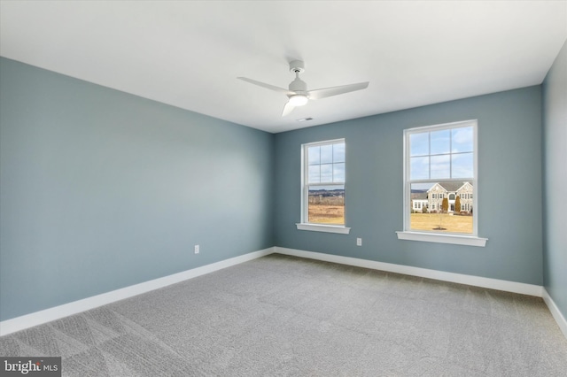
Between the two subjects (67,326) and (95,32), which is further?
(67,326)

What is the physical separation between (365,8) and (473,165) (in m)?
2.85

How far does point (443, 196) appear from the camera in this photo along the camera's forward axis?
3.95 metres

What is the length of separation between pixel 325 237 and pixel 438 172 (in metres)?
2.13

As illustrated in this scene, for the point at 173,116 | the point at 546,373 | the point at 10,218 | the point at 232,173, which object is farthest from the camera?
the point at 232,173

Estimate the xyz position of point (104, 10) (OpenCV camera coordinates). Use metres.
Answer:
(-1.23, -1.23, 1.90)

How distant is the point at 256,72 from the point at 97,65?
5.10 ft

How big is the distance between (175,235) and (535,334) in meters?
4.09

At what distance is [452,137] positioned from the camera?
12.8 ft

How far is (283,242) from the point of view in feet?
18.3

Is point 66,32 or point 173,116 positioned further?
point 173,116

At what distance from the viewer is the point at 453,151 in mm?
3867

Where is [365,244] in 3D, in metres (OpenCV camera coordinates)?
(1.36, 0.93, 4.56)

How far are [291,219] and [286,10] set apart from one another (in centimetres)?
401

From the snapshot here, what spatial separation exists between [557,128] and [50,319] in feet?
17.1

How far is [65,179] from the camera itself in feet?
9.42

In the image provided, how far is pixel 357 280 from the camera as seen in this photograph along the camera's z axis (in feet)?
12.8

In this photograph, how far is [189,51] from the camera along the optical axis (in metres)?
2.46

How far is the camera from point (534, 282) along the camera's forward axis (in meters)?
3.27

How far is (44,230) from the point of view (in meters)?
2.72

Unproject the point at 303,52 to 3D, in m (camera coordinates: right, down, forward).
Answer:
(0.18, -1.21, 2.45)

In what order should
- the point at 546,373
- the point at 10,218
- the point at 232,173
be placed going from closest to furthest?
the point at 546,373 < the point at 10,218 < the point at 232,173

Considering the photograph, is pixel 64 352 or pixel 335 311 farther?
pixel 335 311
